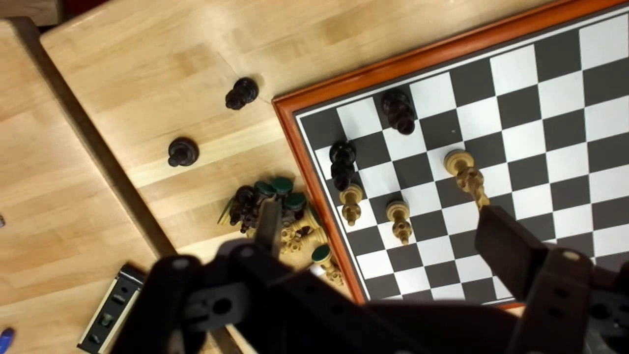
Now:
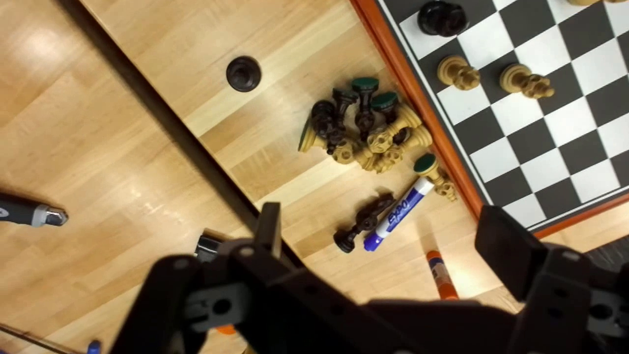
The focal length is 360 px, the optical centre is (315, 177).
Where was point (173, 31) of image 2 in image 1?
[130, 103]
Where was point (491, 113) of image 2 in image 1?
[377, 230]
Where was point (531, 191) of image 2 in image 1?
[400, 293]
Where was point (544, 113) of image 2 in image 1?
[417, 240]
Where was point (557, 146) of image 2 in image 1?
[423, 265]
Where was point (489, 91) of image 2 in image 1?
[377, 215]
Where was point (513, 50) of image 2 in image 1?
[399, 190]
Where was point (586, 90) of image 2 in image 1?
[449, 231]
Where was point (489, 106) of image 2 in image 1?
[376, 225]
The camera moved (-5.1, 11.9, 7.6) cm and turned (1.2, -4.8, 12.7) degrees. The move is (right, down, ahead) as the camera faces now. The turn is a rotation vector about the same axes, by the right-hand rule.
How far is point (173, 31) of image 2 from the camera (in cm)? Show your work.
In image 1: (130, 103)
Lens distortion: small
Without the rotation = (130, 103) rotated by (-1.2, 4.8, -12.7) degrees = (157, 151)
Shift in y = 151 - 31 = 120 px
Pixels from centre = 151 - 177 = -26 px
Depth = (focal length · move down - pixels from centre · move ahead) / shift = (360 · 11.9 - (-26) · 7.6) / 120 = (4284 - (-197.6)) / 120 = 4481.6 / 120 = 37.3 cm
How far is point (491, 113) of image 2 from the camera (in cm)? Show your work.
In image 1: (377, 230)
Lens distortion: small
Without the rotation = (377, 230) rotated by (-1.2, 4.8, -12.7) degrees = (420, 220)
Shift in y = 220 - 113 = 107 px
Pixels from centre = 220 - 177 = 43 px
Depth = (focal length · move down - pixels from centre · move ahead) / shift = (360 · 11.9 - 43 · 7.6) / 107 = (4284 - 326.8) / 107 = 3957.2 / 107 = 37.0 cm
